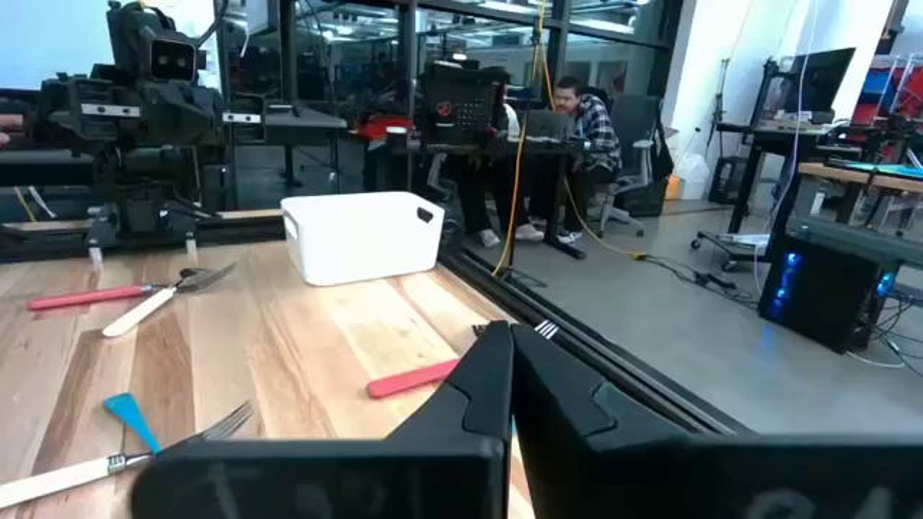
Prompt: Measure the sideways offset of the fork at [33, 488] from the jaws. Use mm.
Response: left by 262 mm

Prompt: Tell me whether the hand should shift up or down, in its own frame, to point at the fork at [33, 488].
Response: down

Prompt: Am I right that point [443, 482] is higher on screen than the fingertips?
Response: no

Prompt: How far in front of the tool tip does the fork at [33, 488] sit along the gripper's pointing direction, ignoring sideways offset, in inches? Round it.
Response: about 4 in

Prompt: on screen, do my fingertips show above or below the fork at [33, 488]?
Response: above

